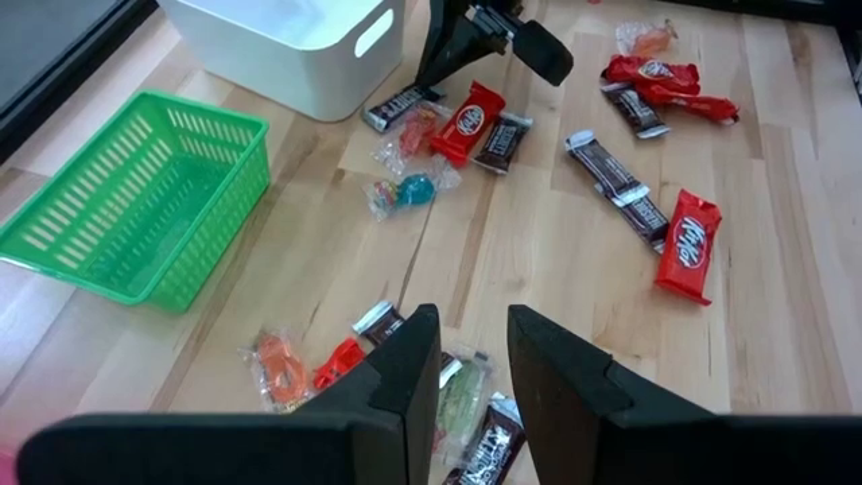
Toward the red wrapper at (x=683, y=264), does the red-wrapped candy at (x=641, y=72) need to move up or down in the image?
Options: up | down
Answer: down
Does shifting the gripper rightward move it away from the red-wrapped candy at (x=641, y=72)?
Options: No | Yes
Answer: No
If the goal is to move the gripper toward the red wrapper at (x=683, y=264), is the correct sideways direction left or right?
Options: right | left
Answer: right
